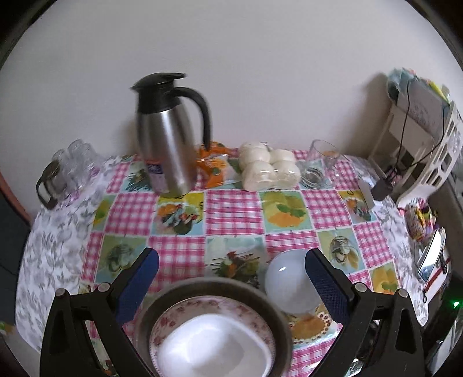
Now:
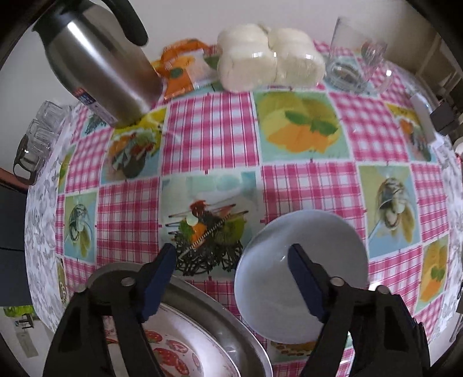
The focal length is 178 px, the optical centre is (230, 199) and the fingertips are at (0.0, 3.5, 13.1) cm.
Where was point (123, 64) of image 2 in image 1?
[186, 155]
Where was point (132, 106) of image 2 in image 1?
[182, 185]
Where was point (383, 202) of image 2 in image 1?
[334, 249]
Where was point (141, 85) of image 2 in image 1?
[188, 171]
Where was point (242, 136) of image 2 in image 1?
[254, 217]
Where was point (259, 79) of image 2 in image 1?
[265, 185]
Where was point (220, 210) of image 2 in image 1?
[244, 257]
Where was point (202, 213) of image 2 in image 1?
[234, 258]
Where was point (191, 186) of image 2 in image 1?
[226, 243]
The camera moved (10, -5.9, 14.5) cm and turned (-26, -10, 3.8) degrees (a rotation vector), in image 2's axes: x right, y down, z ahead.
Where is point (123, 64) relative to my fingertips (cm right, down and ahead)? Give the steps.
Match in image 1: (186, 155)
Lens distortion: too large to triangulate
Estimated depth ≈ 15.3 cm
Right of the camera ≈ -14.4 cm
Down from the camera ≈ -18.1 cm
Offset = (right, down, depth) - fingertips = (-14.4, -18.1, 15.3) - (0.0, 3.5, 13.1) = (-14.4, -21.6, 2.2) cm
Would the fingertips close on that exact spot? no
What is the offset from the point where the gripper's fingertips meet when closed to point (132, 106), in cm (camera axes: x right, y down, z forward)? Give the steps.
Match in image 1: (182, 185)
Lens distortion: too large to triangulate
Estimated depth ≈ 21.6 cm
Right of the camera ≈ -15.1 cm
Down from the camera ≈ -14.3 cm
Offset = (right, down, depth) - fingertips = (-15.1, -14.3, 21.6) - (0.0, 3.5, 13.1) = (-15.1, -17.8, 8.5) cm
Would the fingertips close on that exact spot? no
